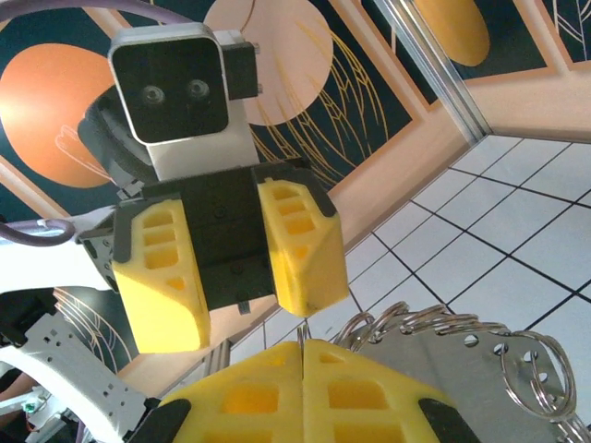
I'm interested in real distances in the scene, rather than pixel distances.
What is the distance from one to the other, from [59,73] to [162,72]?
0.674 meters

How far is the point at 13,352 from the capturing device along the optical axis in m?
0.406

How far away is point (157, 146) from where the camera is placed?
16.3cm

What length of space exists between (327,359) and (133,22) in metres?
0.752

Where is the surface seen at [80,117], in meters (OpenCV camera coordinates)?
(-0.405, -0.204, 0.683)

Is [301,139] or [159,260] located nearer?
[159,260]

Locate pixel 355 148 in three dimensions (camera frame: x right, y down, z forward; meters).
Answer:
(0.127, -0.161, 0.762)

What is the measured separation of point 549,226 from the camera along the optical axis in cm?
44.3

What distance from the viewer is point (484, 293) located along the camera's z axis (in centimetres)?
43.9

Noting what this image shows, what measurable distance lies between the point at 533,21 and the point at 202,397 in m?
0.600

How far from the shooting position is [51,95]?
2.182 ft

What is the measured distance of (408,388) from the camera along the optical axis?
6.6 centimetres

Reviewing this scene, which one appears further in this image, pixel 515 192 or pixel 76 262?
pixel 515 192

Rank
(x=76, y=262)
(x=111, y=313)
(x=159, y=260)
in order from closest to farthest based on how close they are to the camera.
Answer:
(x=159, y=260) < (x=76, y=262) < (x=111, y=313)

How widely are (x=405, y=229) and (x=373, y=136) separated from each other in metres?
0.215

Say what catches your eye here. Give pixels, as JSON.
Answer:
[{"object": "strip", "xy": [443, 355]}]

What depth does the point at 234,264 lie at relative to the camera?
18.5 centimetres

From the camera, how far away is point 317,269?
0.395 feet
